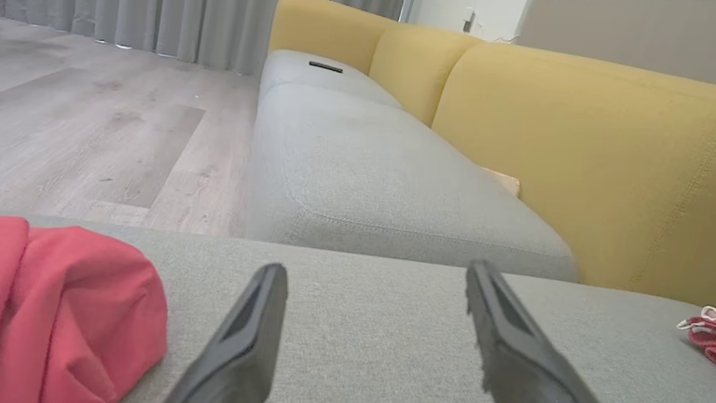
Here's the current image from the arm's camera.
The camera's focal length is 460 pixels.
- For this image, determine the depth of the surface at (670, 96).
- Depth: 790 mm.
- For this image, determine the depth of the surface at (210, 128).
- Depth: 2068 mm.
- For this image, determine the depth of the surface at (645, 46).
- Depth: 1235 mm.
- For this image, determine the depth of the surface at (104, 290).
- Depth: 231 mm.
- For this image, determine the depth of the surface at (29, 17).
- Depth: 3231 mm.
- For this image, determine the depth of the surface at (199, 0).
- Depth: 3399 mm.
